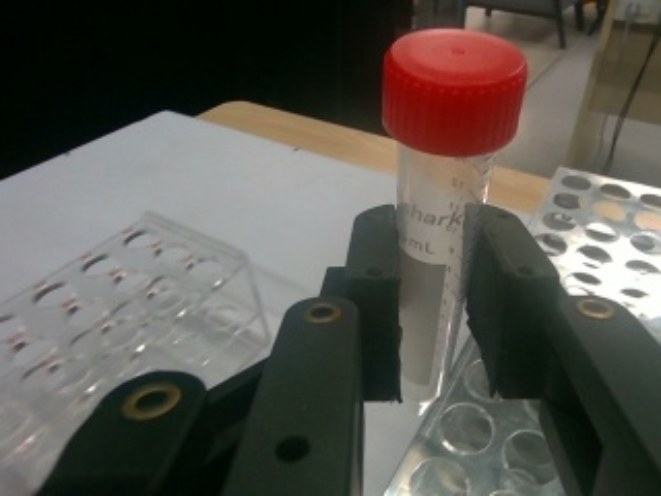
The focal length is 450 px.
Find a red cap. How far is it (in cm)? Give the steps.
Location: (453, 69)
Opposite edges: (383, 93), (523, 93)
Apparent size = 523 - 383 = 140 px
Real size ≈ 1.9 cm
Depth = focal length × real size / apparent size = 450 × 1.9 / 140 = 6.1 cm
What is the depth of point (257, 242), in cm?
35.3
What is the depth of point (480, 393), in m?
0.17
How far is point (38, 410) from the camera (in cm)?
17.0
